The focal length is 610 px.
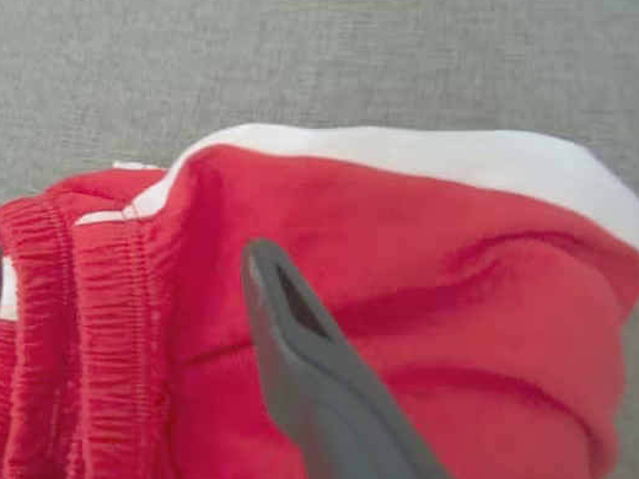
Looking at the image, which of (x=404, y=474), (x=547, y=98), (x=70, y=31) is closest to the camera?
(x=404, y=474)

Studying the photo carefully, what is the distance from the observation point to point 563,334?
14.6 cm

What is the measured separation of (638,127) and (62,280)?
16.4cm

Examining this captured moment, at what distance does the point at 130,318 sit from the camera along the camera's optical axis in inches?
5.42

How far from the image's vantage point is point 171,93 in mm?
208

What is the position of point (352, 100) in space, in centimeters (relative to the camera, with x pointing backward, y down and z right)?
(-20.2, -4.5, 1.0)

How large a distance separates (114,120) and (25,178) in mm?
40

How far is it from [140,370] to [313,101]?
4.30 inches

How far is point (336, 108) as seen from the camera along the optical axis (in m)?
0.20

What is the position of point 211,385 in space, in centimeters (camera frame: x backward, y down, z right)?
(-14.6, 3.6, -2.6)

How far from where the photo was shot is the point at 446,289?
14.9cm

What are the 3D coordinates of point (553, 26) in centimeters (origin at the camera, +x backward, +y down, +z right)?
(-20.6, -6.5, 6.9)

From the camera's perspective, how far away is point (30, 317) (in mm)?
139

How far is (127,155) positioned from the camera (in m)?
0.20

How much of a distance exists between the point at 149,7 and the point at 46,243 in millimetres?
121

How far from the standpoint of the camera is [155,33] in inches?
8.57

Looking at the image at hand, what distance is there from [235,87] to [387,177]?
0.254 ft

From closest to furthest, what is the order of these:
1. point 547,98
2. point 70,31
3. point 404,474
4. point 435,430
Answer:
point 404,474, point 435,430, point 547,98, point 70,31

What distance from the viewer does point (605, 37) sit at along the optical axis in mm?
204

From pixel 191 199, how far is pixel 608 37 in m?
0.14

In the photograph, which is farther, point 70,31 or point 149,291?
point 70,31

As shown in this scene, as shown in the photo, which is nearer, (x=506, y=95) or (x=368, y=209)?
(x=368, y=209)

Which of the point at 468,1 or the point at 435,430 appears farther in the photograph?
the point at 468,1
